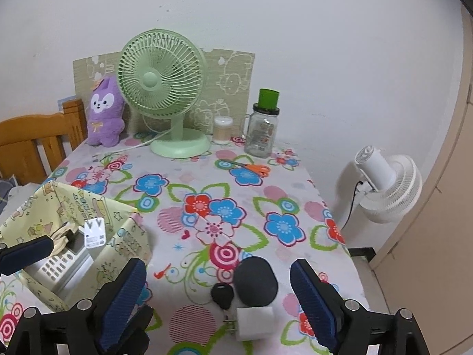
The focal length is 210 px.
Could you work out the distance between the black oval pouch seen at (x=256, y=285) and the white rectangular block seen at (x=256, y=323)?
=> Around 5.4 centimetres
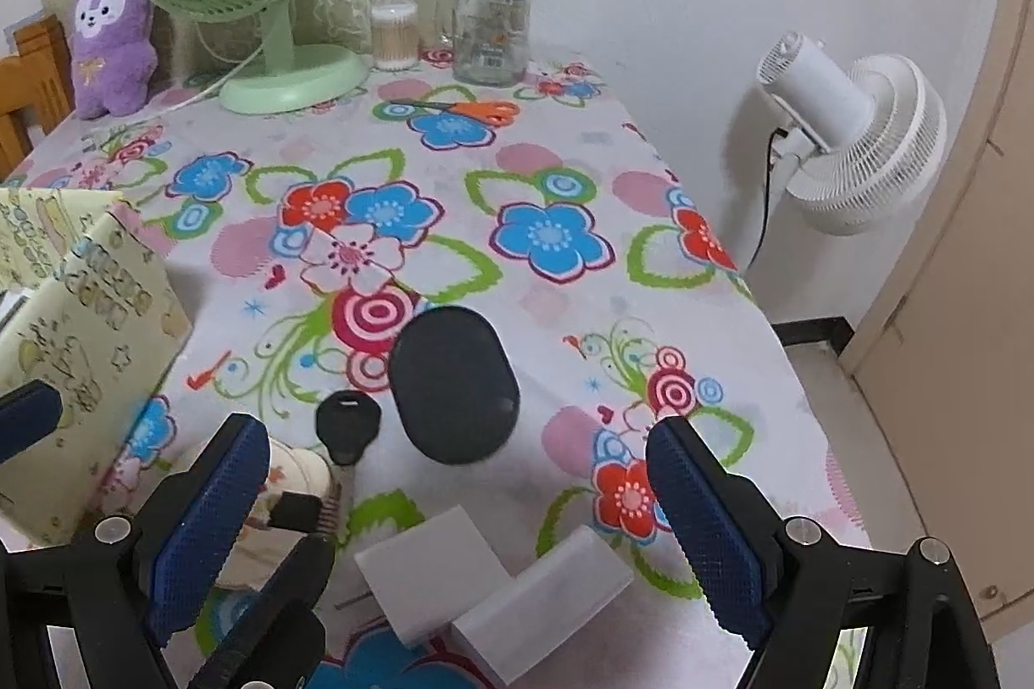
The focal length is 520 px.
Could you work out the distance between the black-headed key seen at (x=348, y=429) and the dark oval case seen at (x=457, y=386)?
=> Around 5.5 centimetres
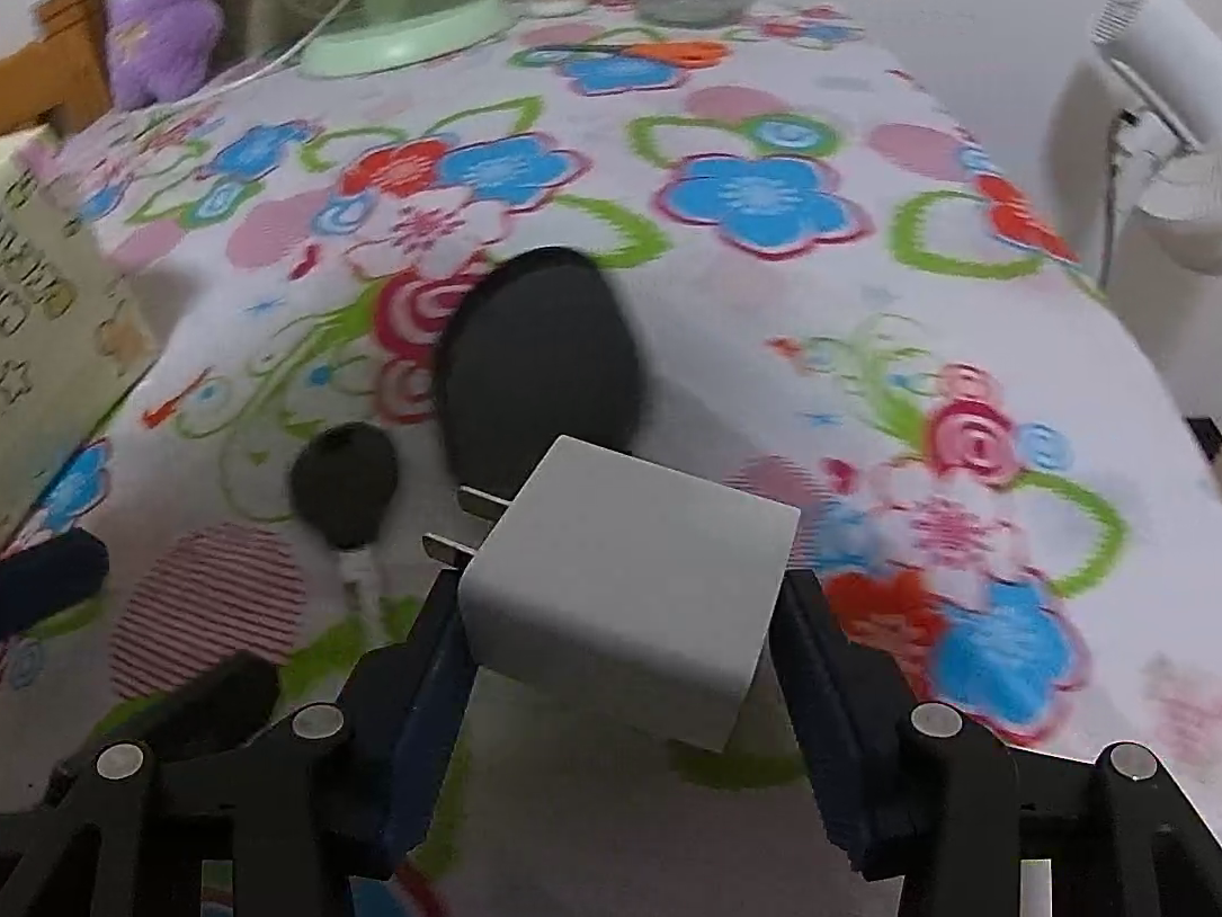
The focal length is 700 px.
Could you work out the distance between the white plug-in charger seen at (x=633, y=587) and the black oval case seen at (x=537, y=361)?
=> Around 7.3 centimetres
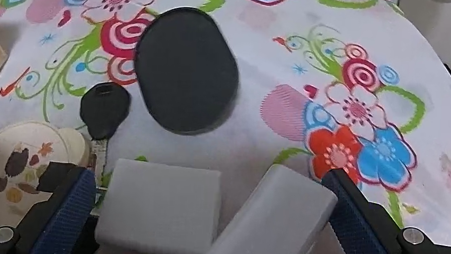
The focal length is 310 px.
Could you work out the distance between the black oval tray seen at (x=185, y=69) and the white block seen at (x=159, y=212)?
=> Around 7.8 centimetres
